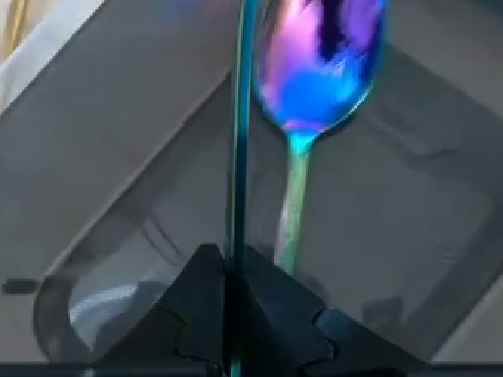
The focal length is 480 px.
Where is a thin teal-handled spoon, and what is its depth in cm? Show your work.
Location: (324, 19)
Endpoints: (257, 80), (354, 110)
Size in pixels = sqrt((354 - 257)**2 + (110 - 80)**2) = 102 px
Physical size ~ 3.4 cm
Depth = focal length * physical size / size in pixels = 480 * 3.4 / 102 = 16.0 cm
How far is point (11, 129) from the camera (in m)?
0.198
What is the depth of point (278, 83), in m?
0.158
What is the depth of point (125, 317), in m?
0.177
